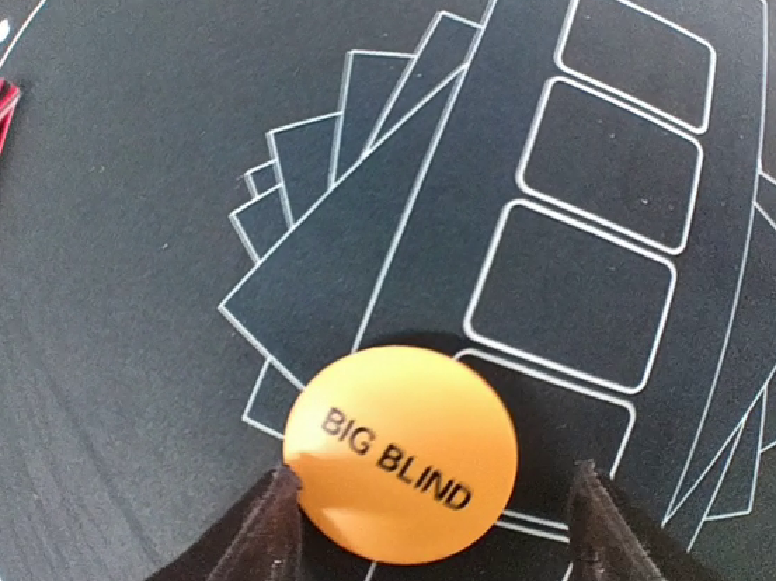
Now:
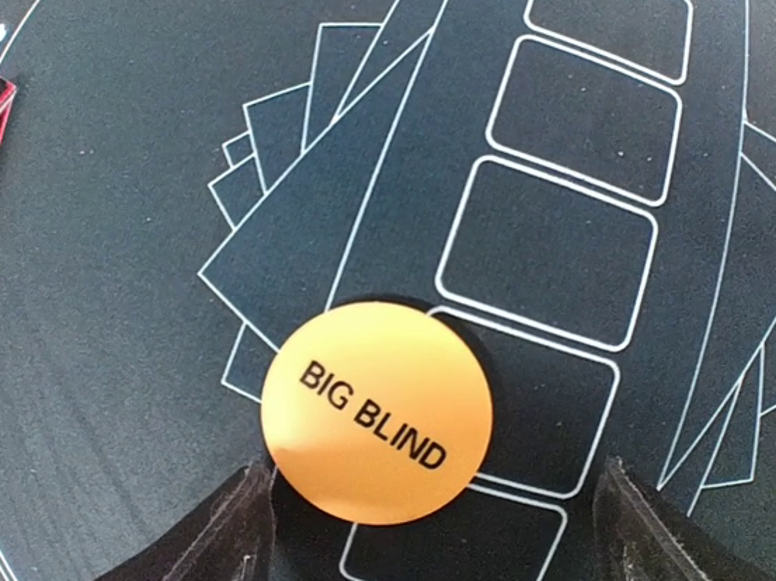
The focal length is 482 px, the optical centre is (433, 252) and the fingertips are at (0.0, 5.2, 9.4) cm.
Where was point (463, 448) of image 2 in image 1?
[489, 488]
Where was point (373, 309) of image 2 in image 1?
[401, 353]
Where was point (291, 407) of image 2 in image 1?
[313, 447]
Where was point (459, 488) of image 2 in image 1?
[485, 527]
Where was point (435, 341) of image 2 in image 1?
[462, 386]
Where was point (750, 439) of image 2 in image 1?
[750, 474]
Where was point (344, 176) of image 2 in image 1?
[375, 213]
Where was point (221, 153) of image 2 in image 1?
[244, 181]
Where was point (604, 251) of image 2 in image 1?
[625, 297]
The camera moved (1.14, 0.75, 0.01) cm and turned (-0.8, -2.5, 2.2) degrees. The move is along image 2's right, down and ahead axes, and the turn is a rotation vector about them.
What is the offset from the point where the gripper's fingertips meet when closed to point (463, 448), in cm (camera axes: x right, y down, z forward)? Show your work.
Same point in image 1: (489, 488)
Lens distortion: large, but it has little effect on this depth
Corrected for the turn = (489, 488) rotated by (0.8, 2.5, -2.2) degrees = (519, 478)
Shift in x = 519 - 463 = 56 px
Pixels from centre = 519 - 433 = 86 px
Depth = (focal length × move right - pixels from centre × move ahead) / shift = (482 × 1.14 - 86 × 0.01) / 56 = (549.48 - 0.86) / 56 = 548.62 / 56 = 9.8 cm
Right of the camera ≈ 0.6 cm
Down from the camera ≈ 4.2 cm
From the fingertips = (right, down, depth) - fingertips = (0.6, 4.2, 9.8) - (0.0, 5.2, 9.4) = (0.6, -1.0, 0.4) cm
Between the fingers? maybe
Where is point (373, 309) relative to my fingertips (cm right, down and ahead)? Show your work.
Same point in image 1: (401, 353)
Lens distortion: small
Corrected for the turn = (401, 353) rotated by (0.8, 2.5, -2.2) degrees = (426, 347)
Shift in x = 426 - 373 = 53 px
Pixels from centre = 426 - 433 = -7 px
Depth = (focal length × move right - pixels from centre × move ahead) / shift = (482 × 1.14 - (-7) × 0.01) / 53 = (549.48 - (-0.07)) / 53 = 549.55 / 53 = 10.4 cm
Right of the camera = (x - centre x) × depth / focal length = (373 - 433) × 10.4 / 482 = -1.3 cm
Down from the camera = (y - centre y) × depth / focal length = (309 - 252) × 10.4 / 482 = 1.2 cm
From the fingertips = (right, down, depth) - fingertips = (-1.3, 1.2, 10.4) - (0.0, 5.2, 9.4) = (-1.3, -4.0, 1.0) cm
Between the fingers? no
